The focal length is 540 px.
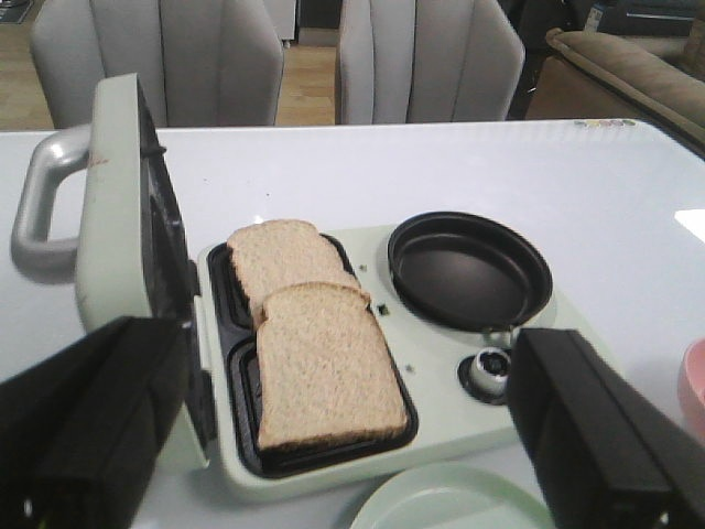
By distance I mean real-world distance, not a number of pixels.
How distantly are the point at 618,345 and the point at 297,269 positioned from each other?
0.356 metres

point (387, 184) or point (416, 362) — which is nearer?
point (416, 362)

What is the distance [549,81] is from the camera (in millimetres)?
1824

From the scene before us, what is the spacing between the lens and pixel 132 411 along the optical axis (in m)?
0.079

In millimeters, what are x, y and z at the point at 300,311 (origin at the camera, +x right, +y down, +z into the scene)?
(-44, 59, 447)

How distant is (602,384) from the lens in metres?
0.089

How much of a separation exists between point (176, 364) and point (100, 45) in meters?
1.215

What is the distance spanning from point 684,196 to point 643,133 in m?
0.219

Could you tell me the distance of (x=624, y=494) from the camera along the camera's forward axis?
6.8 centimetres

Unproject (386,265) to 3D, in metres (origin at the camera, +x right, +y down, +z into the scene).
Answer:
(0.033, 0.025, 0.546)

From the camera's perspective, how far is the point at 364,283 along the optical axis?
0.521 meters

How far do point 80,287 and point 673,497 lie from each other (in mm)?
235

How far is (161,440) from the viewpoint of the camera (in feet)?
0.306

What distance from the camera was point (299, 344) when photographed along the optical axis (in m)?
0.426

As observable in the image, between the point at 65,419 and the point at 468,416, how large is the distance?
1.257ft

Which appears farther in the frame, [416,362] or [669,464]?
[416,362]

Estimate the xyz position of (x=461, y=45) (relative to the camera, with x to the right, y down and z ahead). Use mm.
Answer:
(265, -479, 1339)

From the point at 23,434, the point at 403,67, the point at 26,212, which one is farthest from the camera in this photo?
the point at 403,67

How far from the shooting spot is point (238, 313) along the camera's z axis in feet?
1.566

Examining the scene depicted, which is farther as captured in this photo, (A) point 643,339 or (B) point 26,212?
(A) point 643,339

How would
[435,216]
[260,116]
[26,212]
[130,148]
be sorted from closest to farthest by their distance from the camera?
[26,212] < [130,148] < [435,216] < [260,116]

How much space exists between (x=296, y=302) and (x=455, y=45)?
107.6 cm

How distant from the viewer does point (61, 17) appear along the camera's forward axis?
1042 mm
